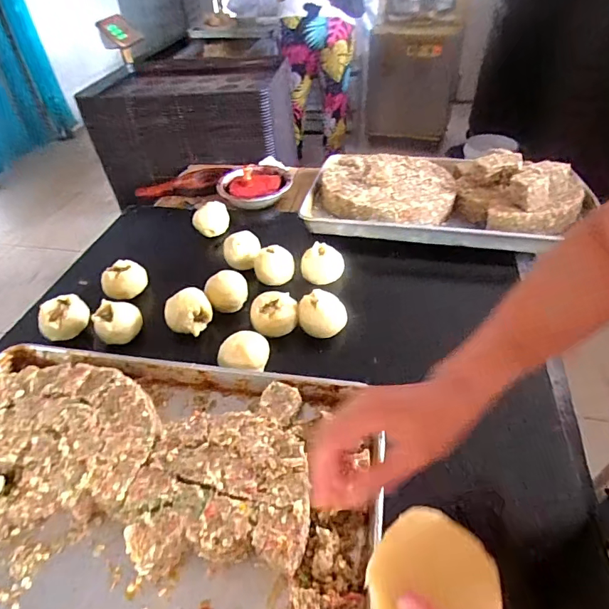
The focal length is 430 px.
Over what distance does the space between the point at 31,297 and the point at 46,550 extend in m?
1.666

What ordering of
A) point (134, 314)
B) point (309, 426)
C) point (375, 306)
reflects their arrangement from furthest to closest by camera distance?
1. point (375, 306)
2. point (134, 314)
3. point (309, 426)

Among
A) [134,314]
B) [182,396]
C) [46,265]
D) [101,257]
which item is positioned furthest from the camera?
[46,265]

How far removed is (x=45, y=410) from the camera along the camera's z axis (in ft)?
1.891

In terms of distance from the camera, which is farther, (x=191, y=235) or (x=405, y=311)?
(x=191, y=235)

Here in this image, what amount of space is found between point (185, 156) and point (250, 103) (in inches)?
10.15

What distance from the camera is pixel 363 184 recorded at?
3.284ft

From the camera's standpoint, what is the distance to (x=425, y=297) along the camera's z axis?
35.02 inches

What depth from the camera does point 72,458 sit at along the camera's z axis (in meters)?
0.525

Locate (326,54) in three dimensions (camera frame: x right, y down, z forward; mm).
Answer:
(120, -1358, 2317)

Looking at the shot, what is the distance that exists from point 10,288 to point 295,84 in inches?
70.58

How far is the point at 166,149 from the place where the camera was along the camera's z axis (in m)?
1.291

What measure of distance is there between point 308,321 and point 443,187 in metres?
0.514

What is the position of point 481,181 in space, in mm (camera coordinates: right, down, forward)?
(402, -283, 1000)

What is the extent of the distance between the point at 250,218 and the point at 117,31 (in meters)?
1.632

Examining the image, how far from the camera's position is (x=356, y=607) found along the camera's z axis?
433mm

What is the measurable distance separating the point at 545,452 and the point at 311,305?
1.252 ft

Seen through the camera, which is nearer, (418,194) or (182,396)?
(182,396)

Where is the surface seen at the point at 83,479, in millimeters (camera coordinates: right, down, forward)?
(-259, 205, 505)

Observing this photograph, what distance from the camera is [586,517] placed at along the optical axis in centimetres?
52.8

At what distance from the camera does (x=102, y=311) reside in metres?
0.716

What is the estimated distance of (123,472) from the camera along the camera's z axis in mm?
514
